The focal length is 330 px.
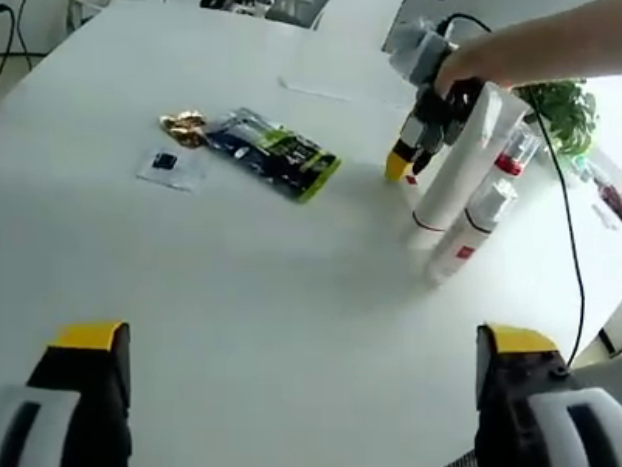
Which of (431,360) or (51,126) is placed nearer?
(431,360)

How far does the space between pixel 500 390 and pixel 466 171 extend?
237 millimetres

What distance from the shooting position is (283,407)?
19.1 centimetres

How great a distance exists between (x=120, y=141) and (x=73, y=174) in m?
0.071

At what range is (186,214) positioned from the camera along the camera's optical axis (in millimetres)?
270

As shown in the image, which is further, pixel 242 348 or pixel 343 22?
pixel 343 22

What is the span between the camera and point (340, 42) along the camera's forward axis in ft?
3.150

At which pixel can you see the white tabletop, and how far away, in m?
(239, 275), 0.249 m

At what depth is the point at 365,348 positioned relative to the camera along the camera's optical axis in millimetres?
240

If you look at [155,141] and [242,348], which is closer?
[242,348]

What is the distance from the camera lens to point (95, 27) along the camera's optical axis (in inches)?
19.46

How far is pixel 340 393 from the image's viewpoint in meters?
0.209

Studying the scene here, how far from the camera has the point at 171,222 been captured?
10.16 inches

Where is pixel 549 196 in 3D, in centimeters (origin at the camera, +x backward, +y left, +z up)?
(-64.8, -59.0, 6.6)

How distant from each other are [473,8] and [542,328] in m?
3.301

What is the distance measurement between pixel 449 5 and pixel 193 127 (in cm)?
349.8

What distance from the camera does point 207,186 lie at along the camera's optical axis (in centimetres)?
30.0

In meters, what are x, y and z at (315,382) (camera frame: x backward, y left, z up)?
(-0.210, -0.003, -0.103)
